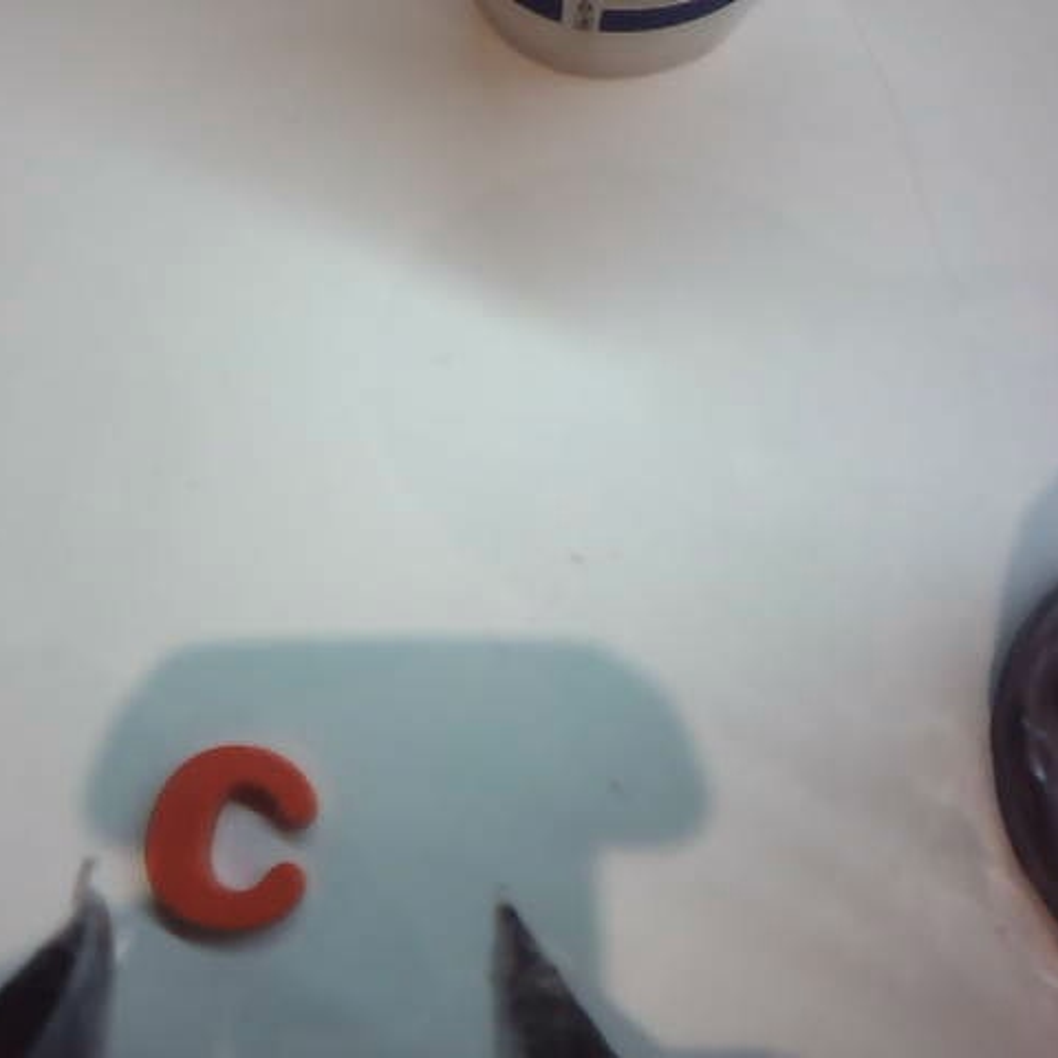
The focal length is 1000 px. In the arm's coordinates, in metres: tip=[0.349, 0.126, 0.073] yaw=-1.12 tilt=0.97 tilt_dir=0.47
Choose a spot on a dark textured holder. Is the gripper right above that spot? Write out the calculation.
Dark textured holder: pixel (1050, 761)
Where the gripper would land: (331, 931)
Gap right in the image ≈ 0.090 m
Gap up in the image ≈ 0.021 m
Image right, in the arm's axes = (cos(yaw), sin(yaw)) = (cos(-1.12), sin(-1.12)) = (0.436, -0.900)
Image up, in the arm's axes = (-sin(yaw), cos(yaw)) = (0.900, 0.436)
Move = gap right × image right + gap up × image up = 0.090 × (0.436, -0.900) + 0.021 × (0.900, 0.436) = (0.058, -0.072) m
Goal = tip + move = (0.349, 0.126) + (0.058, -0.072) = (0.407, 0.054) m
Length of the move = √(0.058² + (-0.072)²) = 0.092 m
Lined up (within 0.02 m)? 0.092 ≥ 0.02, so no
